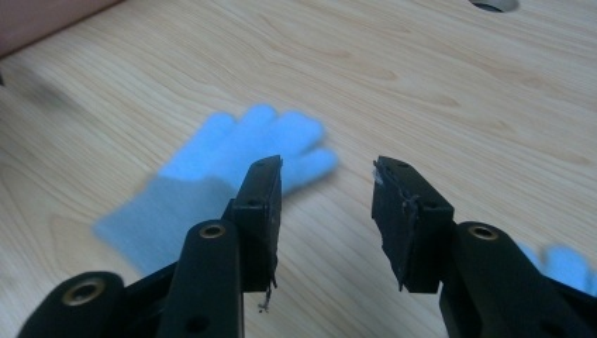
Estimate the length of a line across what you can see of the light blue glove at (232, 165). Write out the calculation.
Physical size ≈ 13.2 cm
Edge pixels: (103, 239), (312, 120)
Apparent size = √((312 - 103)² + (239 - 120)²) = 241 px
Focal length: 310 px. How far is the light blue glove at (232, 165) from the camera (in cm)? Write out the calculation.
Depth = focal length · physical size / apparent size = 310 · 13.2 / 241 = 17.0 cm
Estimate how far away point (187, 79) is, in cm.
23.3
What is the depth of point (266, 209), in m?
0.08
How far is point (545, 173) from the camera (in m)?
0.19
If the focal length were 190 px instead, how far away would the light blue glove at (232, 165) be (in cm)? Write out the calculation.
Depth = focal length · physical size / apparent size = 190 · 13.2 / 241 = 10.4 cm
